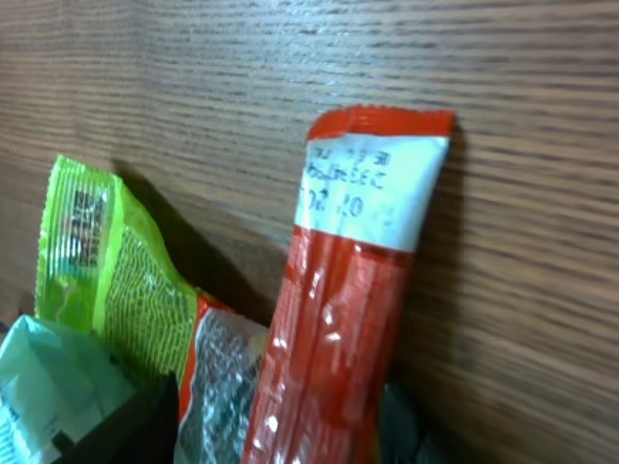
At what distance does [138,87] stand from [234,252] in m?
0.064

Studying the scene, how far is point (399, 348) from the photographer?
12.1 centimetres

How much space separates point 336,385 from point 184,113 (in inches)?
3.62

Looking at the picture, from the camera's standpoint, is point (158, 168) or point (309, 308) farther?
point (158, 168)

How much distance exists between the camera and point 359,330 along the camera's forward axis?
0.099m

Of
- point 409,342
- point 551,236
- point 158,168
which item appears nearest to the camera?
point 551,236

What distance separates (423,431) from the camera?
0.236 feet

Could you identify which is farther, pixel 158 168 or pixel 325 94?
pixel 158 168

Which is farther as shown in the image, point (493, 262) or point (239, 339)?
point (239, 339)

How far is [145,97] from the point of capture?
5.80 inches

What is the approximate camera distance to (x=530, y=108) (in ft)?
0.301

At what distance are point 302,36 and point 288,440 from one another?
0.096 metres

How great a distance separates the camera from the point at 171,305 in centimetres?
13.9

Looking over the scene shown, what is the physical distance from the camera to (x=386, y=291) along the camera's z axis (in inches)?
3.85

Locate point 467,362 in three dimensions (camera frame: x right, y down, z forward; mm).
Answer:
(37, 31, 112)

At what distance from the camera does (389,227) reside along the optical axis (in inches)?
3.78

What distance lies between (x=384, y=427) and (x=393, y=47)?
3.10 inches

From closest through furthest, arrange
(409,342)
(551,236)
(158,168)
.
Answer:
(551,236), (409,342), (158,168)

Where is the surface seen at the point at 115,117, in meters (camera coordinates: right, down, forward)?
(-0.068, -0.040, 0.158)

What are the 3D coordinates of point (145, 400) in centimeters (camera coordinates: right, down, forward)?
(-2.8, 2.9, 7.6)

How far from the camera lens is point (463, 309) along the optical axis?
10.9cm

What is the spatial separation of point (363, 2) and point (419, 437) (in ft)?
0.291
